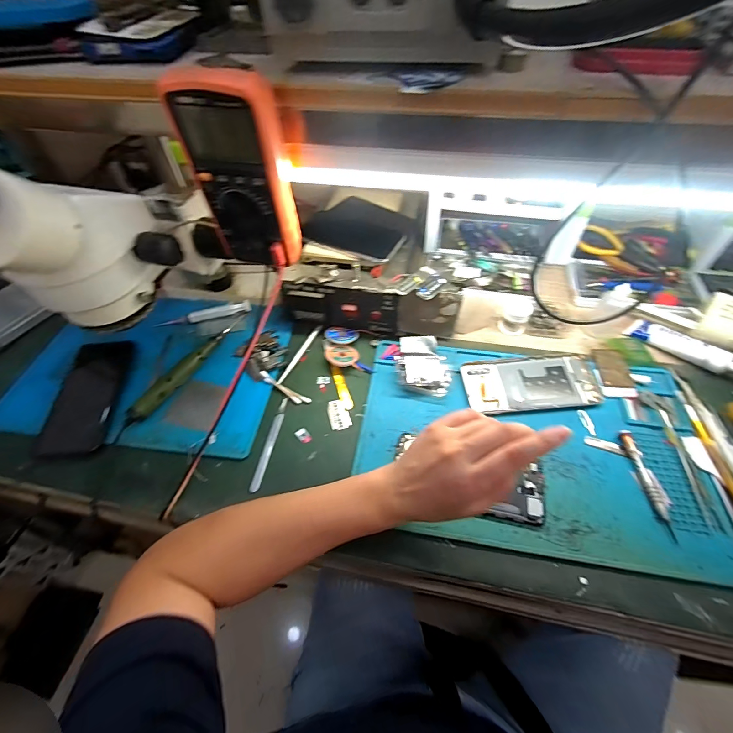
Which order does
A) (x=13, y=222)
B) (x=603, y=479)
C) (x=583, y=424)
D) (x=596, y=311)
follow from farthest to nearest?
(x=596, y=311) → (x=583, y=424) → (x=603, y=479) → (x=13, y=222)

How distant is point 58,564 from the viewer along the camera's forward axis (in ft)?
3.227

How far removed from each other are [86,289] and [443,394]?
1.305 ft

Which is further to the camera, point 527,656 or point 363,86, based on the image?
point 527,656

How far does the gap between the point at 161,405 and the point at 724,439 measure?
65.3 cm

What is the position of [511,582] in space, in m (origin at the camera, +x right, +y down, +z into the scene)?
(0.135, 0.200, 0.334)

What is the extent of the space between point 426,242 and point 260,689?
42.21 inches

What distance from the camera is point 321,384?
477mm

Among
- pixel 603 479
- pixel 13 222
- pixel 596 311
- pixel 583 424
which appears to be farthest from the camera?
pixel 596 311

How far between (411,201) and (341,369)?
297 millimetres

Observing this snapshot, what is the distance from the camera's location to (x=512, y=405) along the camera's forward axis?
1.455 feet

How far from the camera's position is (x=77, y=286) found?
1.108 ft

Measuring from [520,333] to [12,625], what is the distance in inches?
53.12

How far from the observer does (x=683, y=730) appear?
3.014 ft

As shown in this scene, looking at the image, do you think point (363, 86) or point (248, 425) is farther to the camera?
point (248, 425)

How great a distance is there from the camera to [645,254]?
1.840 ft

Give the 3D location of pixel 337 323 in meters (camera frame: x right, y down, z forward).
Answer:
(-0.042, -0.061, 0.517)

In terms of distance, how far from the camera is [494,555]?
1.142ft

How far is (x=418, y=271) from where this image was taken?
0.474 metres

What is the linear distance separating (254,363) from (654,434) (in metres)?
0.496

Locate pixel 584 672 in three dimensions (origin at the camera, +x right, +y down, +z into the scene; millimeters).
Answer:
(294, 412, 487)

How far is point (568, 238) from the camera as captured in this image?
57.1 centimetres

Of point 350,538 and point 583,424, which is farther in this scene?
point 583,424
